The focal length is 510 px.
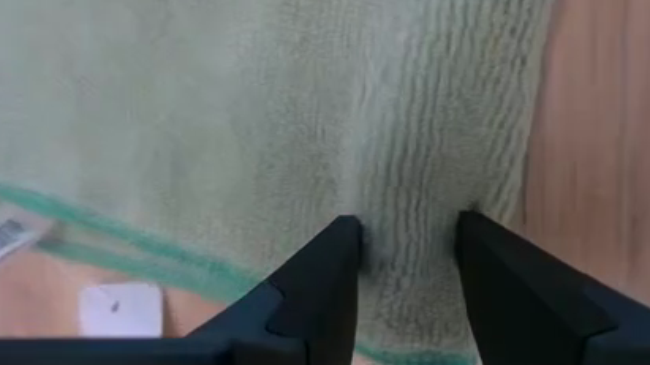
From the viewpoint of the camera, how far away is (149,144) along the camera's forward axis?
0.459ft

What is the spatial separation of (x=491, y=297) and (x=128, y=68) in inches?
4.17

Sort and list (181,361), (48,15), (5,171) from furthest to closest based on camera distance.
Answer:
(5,171)
(48,15)
(181,361)

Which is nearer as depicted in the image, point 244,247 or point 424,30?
point 424,30

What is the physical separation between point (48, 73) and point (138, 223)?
0.163 ft

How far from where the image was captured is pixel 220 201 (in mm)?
136

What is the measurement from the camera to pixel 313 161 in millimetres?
122

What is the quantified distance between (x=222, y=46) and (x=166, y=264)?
0.214 feet

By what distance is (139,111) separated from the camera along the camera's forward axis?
0.138 m

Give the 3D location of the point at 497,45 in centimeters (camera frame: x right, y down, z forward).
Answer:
(3.4, -2.7, 9.6)

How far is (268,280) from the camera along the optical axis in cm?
7.6

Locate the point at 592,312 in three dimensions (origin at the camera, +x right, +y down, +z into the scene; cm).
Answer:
(3.3, 1.6, 6.3)

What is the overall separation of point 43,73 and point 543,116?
134mm

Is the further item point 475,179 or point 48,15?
point 48,15

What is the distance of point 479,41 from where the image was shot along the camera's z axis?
0.097 meters

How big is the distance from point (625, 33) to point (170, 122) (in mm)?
107

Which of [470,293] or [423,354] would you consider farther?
[423,354]

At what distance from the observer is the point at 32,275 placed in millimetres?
176

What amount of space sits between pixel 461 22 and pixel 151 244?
10.4 cm

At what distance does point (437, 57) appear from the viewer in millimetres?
100

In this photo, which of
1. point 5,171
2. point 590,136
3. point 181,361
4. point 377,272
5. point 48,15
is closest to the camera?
point 181,361

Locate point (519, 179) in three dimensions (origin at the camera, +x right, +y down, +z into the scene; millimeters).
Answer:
(40, -1, 102)

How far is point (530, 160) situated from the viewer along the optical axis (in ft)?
0.332
